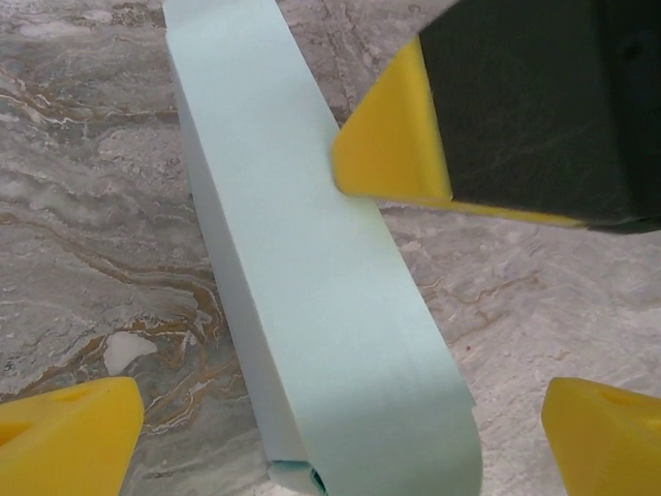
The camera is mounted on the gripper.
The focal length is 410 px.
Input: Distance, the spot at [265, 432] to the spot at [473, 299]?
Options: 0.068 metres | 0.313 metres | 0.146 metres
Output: 0.146 metres
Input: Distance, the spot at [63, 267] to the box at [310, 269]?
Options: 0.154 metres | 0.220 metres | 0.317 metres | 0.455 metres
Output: 0.154 metres
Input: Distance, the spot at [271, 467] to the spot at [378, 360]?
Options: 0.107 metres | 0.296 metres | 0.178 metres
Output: 0.107 metres
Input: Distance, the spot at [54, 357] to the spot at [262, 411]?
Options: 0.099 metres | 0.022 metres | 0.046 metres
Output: 0.099 metres
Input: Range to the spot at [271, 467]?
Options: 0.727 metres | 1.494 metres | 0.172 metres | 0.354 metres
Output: 0.172 metres
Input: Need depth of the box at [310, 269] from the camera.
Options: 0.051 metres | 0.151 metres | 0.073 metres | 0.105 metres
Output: 0.105 metres
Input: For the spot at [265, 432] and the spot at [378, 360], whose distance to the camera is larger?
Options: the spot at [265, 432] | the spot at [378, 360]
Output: the spot at [265, 432]
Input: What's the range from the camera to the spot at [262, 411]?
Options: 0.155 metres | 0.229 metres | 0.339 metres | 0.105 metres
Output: 0.155 metres
